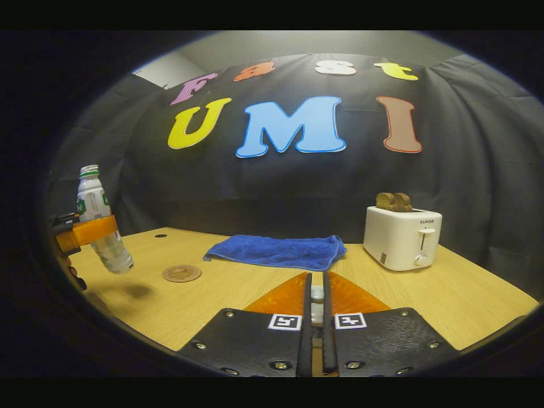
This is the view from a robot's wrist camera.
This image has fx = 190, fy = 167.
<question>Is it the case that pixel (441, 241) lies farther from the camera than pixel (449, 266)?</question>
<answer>yes</answer>
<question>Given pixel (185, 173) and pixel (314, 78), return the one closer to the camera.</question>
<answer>pixel (314, 78)</answer>
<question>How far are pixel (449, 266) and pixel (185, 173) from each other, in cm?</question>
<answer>95.9</answer>
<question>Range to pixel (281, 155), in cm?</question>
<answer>56.1</answer>
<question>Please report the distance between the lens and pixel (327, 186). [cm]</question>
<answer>52.5</answer>
